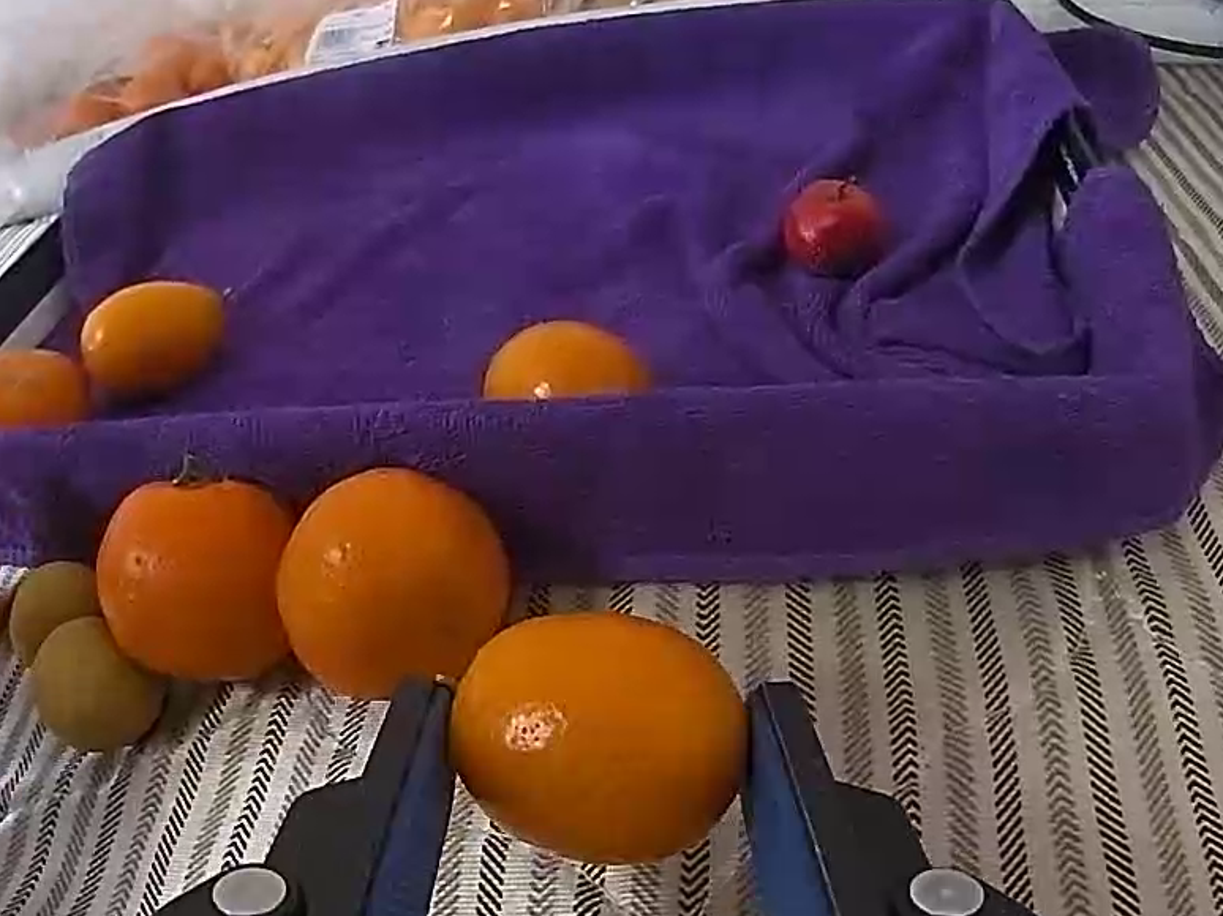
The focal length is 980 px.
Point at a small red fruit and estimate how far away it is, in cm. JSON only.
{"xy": [828, 229], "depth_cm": 21.8}
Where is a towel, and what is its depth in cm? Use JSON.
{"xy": [1013, 387], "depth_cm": 14.2}
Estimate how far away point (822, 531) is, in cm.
16.0
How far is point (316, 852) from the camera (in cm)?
8.5
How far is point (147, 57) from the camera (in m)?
0.454
